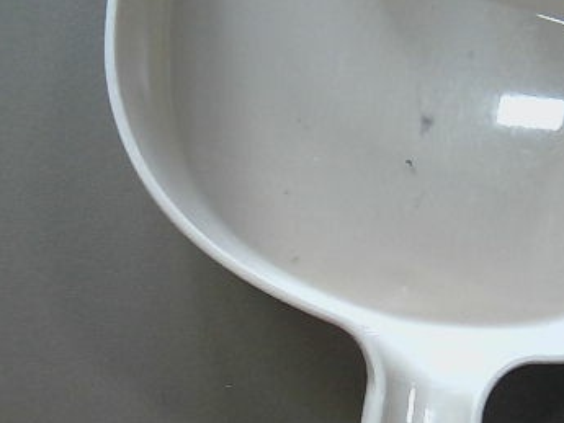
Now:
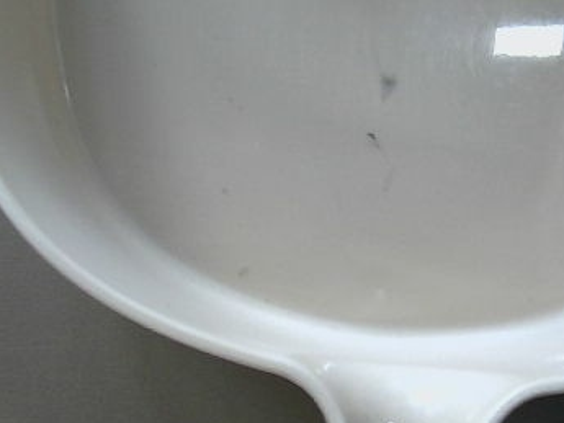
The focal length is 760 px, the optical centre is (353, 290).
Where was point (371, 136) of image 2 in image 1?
[409, 163]
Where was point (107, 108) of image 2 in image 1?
[199, 116]
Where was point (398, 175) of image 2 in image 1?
[427, 197]
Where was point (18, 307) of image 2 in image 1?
[109, 268]
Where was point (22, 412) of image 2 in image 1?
[102, 353]
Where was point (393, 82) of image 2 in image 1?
[430, 122]
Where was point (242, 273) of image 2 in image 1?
[294, 261]
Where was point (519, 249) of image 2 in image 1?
[519, 267]
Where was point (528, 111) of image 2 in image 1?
[537, 158]
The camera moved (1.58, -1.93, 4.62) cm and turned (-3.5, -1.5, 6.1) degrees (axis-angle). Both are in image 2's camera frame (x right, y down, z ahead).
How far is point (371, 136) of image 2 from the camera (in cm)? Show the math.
In image 1: (409, 163)
Lens distortion: small
Corrected for the turn = (409, 163) rotated by (3.5, 1.5, -6.1) degrees = (413, 108)
Parallax in x = 413 - 371 = 42 px
Pixels from centre = 413 - 353 = 60 px
Depth = (focal length * move right - pixels from centre * move ahead) / parallax = (760 * 1.58 - 60 * 4.62) / 42 = (1200.8 - 277.2) / 42 = 923.6 / 42 = 22.0 cm
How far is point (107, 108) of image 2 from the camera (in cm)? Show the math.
In image 1: (199, 116)
Lens distortion: small
Corrected for the turn = (199, 116) rotated by (3.5, 1.5, -6.1) degrees = (197, 84)
Parallax in x = 197 - 107 = 90 px
Pixels from centre = 197 - 353 = -156 px
Depth = (focal length * move right - pixels from centre * move ahead) / parallax = (760 * 1.58 - (-156) * 4.62) / 90 = (1200.8 - (-720.72)) / 90 = 1921.52 / 90 = 21.4 cm
